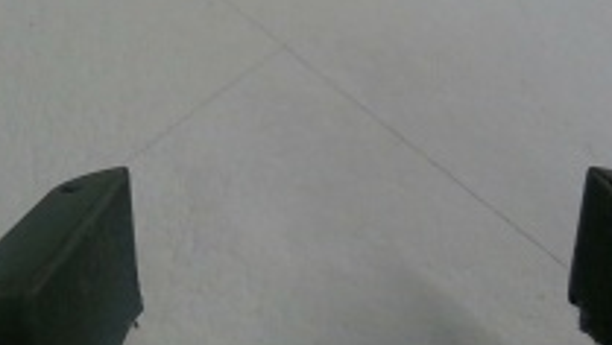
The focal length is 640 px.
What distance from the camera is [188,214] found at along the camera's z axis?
143mm

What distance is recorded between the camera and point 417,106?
0.528ft

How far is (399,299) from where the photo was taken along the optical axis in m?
0.135

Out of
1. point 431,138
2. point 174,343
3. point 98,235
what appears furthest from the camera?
point 431,138

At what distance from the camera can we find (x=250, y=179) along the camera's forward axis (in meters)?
0.149

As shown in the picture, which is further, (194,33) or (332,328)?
(194,33)

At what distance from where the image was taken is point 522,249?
0.464ft

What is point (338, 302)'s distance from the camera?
134mm

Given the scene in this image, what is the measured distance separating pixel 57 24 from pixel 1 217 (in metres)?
0.059

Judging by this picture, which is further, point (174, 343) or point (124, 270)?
point (174, 343)

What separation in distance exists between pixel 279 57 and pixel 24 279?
4.38 inches

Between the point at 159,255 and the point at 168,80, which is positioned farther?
the point at 168,80

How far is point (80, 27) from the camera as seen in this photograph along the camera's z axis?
0.171 metres

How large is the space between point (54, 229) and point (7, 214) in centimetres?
7.4

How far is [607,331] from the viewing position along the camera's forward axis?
91 millimetres

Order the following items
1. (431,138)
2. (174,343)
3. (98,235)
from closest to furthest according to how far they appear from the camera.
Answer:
(98,235) → (174,343) → (431,138)

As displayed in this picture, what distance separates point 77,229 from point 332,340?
0.222ft

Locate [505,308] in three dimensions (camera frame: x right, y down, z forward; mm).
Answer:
(42, 29, 135)

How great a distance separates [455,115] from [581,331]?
0.058m

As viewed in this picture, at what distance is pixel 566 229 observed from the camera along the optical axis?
0.144 m

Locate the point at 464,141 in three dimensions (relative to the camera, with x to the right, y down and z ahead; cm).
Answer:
(3.8, -0.8, 15.6)

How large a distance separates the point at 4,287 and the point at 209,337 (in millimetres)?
69

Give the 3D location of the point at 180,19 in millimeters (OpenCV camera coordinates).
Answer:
(-35, -42, 174)
